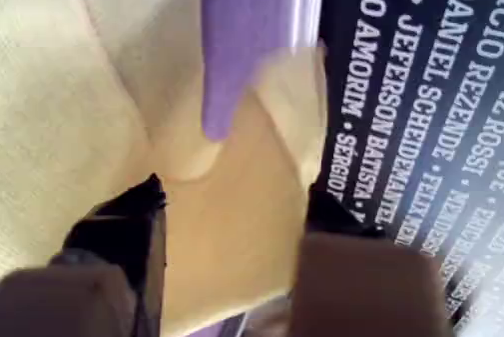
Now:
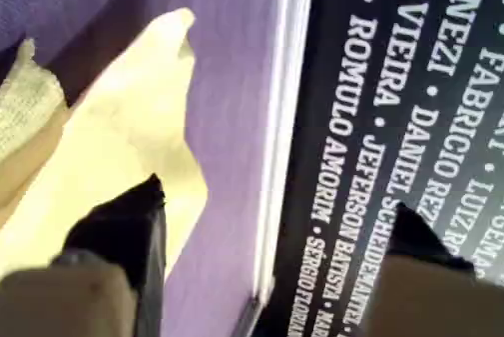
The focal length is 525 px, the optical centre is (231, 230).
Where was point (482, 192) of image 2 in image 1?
out of view
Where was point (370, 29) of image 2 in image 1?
out of view
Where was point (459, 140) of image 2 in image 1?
out of view
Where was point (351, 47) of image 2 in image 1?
out of view
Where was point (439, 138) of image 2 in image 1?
[484, 13]
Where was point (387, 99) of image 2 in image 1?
out of view
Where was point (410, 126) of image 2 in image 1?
[452, 1]
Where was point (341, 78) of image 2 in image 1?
out of view
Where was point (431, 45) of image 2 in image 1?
out of view
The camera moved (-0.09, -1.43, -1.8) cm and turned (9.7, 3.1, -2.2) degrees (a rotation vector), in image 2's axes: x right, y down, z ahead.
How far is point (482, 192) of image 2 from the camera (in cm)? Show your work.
Match in image 1: out of view, so can't triangulate
Estimated depth ≈ 61.7 cm
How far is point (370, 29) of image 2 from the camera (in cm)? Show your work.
Match in image 1: out of view, so can't triangulate
Estimated depth ≈ 53.4 cm
